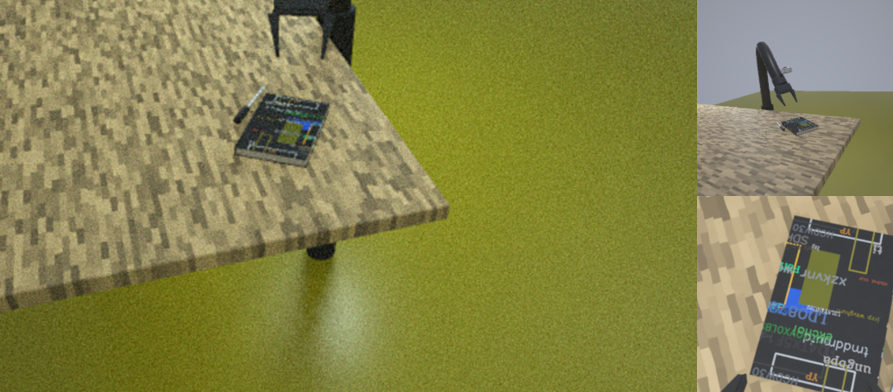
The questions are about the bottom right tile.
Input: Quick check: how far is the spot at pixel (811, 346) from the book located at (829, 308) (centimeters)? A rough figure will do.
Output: 4 centimeters
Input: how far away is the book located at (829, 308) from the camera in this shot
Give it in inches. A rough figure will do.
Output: 10 inches
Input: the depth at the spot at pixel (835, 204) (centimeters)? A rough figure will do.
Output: 31 centimeters
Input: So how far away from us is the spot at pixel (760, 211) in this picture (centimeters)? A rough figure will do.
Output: 31 centimeters
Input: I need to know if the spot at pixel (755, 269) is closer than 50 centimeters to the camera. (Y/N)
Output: Y
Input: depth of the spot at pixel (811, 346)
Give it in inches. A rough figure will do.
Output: 9 inches
